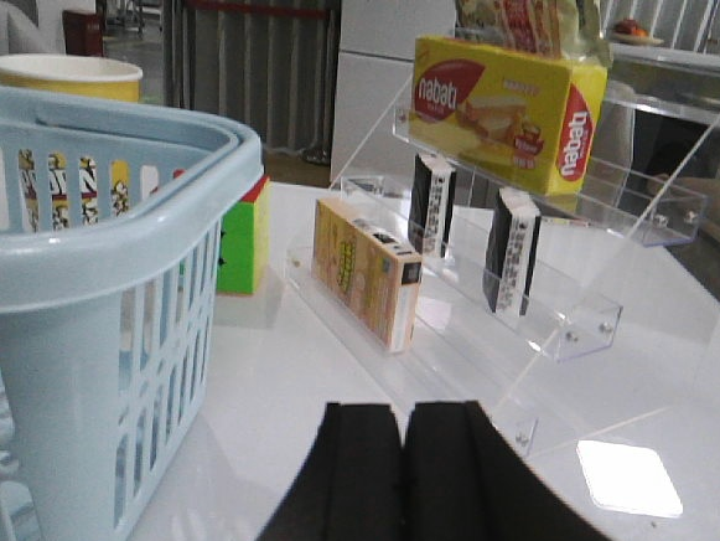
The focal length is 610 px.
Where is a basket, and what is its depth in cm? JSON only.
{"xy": [107, 297], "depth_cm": 21.0}
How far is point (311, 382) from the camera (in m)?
0.46
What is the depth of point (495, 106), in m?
0.48
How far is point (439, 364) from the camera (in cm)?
50.1
